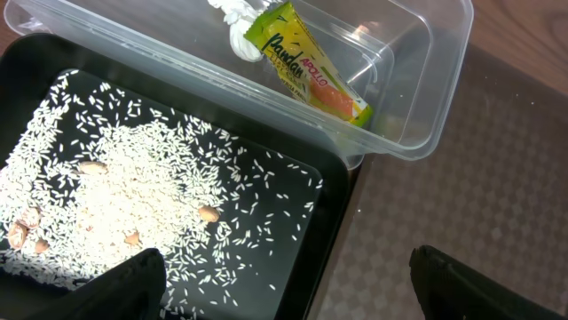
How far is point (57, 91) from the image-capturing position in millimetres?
239

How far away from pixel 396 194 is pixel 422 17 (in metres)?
0.161

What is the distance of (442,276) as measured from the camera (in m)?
0.078

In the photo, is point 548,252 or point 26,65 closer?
point 26,65

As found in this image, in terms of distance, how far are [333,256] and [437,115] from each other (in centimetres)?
15.4

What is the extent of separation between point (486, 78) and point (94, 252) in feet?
1.415

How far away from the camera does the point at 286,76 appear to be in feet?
0.780

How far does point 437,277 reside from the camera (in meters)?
0.081

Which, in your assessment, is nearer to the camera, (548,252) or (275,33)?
(275,33)

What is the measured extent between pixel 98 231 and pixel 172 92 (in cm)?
12.9

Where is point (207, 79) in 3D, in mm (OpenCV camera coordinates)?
(-47, -49, 174)

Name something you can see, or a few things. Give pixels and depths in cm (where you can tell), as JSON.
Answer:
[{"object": "snack wrapper", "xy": [311, 66], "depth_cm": 25.2}, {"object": "clear tub", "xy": [426, 81]}, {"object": "paper wad", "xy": [235, 19], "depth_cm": 25.2}]

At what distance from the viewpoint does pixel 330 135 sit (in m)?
0.204

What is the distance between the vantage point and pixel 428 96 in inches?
8.17

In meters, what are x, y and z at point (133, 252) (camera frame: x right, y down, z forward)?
(-0.126, 0.077, 0.238)

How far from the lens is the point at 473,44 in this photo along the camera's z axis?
0.333 metres

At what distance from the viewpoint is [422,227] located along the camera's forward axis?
11.54 inches
